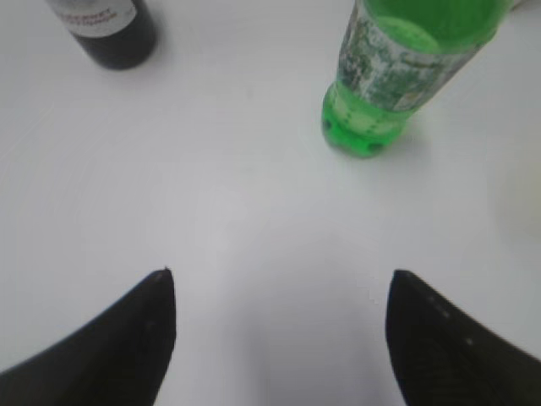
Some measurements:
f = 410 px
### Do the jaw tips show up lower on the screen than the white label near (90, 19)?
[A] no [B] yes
[B]

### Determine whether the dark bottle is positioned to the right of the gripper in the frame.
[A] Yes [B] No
[B]

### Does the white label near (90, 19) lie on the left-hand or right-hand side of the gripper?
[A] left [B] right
[A]

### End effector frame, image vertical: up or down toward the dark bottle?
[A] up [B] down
[A]

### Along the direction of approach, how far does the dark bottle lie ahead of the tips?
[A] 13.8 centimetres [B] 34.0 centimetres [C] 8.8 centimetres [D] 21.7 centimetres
[D]

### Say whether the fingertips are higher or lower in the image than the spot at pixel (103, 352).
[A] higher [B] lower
[A]

